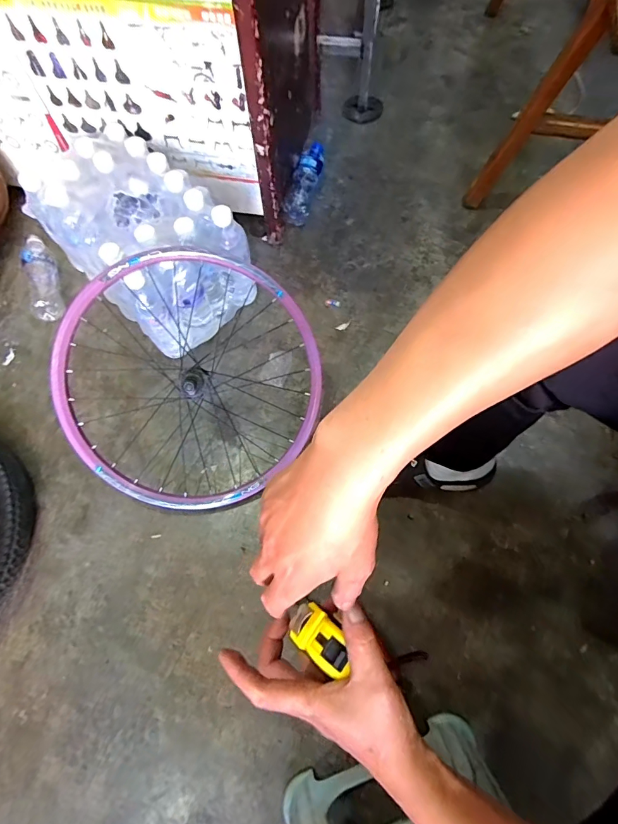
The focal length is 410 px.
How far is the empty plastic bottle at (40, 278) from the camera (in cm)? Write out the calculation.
Edges: (32, 234), (53, 321)
Real size ≈ 19.0 cm
Size in pixels = √((53 − 32)² + (321 − 234)²) = 89 px
Depth = focal length × real size ÷ size in pixels = 410 × 19.0 ÷ 89 = 87.5 cm
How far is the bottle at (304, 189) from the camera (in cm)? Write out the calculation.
Edges: (318, 141), (290, 224)
Real size ≈ 20.3 cm
Size in pixels = √((318 − 290)² + (224 − 141)²) = 88 px
Depth = focal length × real size ÷ size in pixels = 410 × 20.3 ÷ 88 = 94.6 cm
